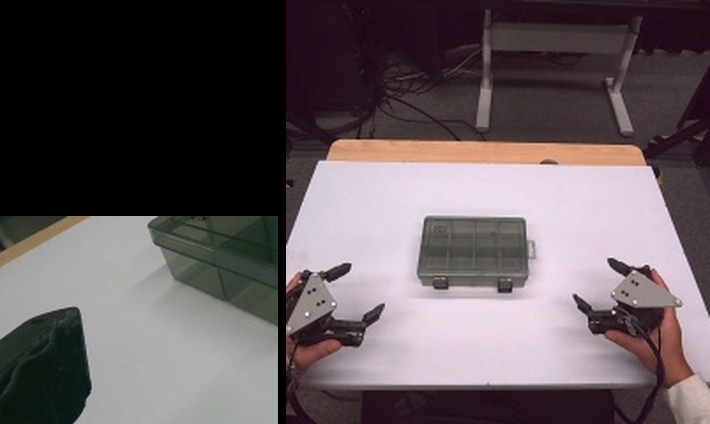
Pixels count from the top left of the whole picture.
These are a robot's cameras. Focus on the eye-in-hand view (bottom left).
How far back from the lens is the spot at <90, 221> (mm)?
around 444 millimetres
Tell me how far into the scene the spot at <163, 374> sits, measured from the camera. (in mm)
around 214 millimetres
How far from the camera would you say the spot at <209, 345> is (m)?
around 0.217 metres
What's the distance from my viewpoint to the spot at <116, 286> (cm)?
around 31.1 centimetres
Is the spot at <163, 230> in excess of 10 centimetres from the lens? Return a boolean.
true
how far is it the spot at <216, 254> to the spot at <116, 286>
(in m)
around 0.117 metres
